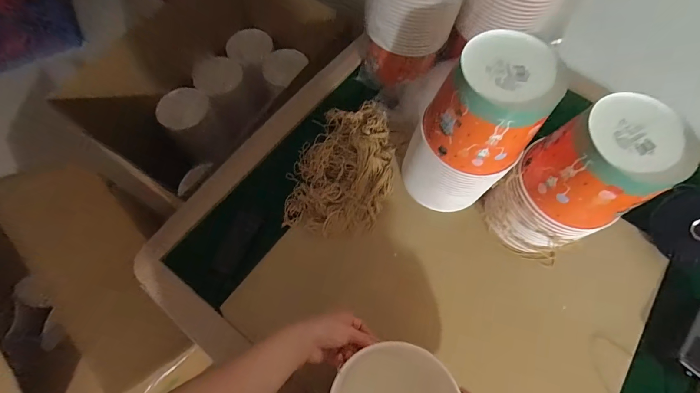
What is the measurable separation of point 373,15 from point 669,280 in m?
0.71

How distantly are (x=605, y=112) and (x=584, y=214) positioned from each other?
136 millimetres

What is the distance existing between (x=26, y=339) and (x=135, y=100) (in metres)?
0.65

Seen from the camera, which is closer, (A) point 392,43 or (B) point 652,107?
(B) point 652,107

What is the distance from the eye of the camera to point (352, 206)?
1.999 ft

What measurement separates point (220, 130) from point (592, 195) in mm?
1032

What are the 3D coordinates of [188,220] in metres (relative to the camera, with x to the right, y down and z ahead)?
(-0.293, 0.043, 0.606)

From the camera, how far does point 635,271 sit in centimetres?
60.2

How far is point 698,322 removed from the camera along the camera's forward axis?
0.55 metres

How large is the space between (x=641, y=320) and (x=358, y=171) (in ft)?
1.84

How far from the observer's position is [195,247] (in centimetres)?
59.6

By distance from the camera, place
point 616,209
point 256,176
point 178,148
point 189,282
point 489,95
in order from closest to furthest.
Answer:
point 489,95, point 616,209, point 189,282, point 256,176, point 178,148

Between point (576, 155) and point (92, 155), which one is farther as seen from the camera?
point (92, 155)

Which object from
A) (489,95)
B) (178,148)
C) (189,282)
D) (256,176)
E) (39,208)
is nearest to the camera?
(489,95)

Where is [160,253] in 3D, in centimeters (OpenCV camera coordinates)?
(-32.6, 9.8, 57.6)

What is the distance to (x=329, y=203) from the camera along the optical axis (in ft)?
1.98

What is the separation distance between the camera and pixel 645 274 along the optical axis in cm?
59.3

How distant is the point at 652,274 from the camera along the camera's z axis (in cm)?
59.3

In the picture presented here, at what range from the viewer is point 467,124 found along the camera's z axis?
429 millimetres

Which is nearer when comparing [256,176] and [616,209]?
[616,209]

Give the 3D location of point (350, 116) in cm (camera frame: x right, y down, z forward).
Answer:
(0.1, -16.3, 68.3)

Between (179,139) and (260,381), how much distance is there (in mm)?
873

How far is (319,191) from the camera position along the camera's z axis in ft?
1.98
